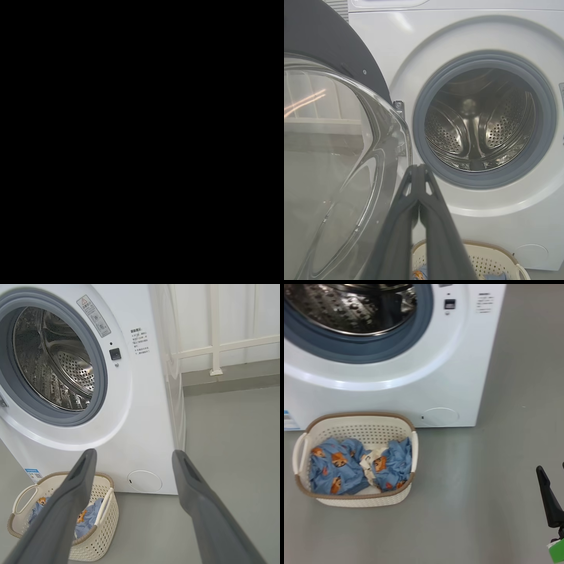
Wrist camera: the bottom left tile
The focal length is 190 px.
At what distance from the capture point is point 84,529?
48.9cm

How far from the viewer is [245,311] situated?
1.02 metres

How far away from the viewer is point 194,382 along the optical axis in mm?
1145

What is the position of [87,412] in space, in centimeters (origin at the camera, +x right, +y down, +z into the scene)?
(-13.9, -3.0, 49.5)

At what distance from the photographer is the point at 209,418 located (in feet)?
3.07

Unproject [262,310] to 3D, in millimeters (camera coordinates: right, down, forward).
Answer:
(624, -582, 1001)

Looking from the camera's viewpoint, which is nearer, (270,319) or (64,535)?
(64,535)

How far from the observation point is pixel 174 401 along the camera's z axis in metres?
0.49

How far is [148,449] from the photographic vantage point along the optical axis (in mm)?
507

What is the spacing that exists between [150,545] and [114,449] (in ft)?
0.88

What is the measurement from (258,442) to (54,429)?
0.71 metres

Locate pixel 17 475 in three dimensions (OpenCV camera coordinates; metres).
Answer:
(-0.582, 0.247, 0.881)

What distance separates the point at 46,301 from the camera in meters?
0.37

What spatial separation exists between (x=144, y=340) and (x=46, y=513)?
34.9cm

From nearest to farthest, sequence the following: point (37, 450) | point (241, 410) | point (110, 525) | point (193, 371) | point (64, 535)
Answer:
point (64, 535)
point (110, 525)
point (37, 450)
point (241, 410)
point (193, 371)

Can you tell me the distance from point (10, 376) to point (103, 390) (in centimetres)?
28.5

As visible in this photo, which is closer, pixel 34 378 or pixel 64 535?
pixel 64 535

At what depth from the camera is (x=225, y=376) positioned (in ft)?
3.73

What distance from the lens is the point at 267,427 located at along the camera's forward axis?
0.79m

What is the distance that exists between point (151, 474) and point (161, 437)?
142 mm

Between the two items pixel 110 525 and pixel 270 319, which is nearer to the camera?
pixel 110 525

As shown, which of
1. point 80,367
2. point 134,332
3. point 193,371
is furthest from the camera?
point 193,371

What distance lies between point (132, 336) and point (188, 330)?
887 mm
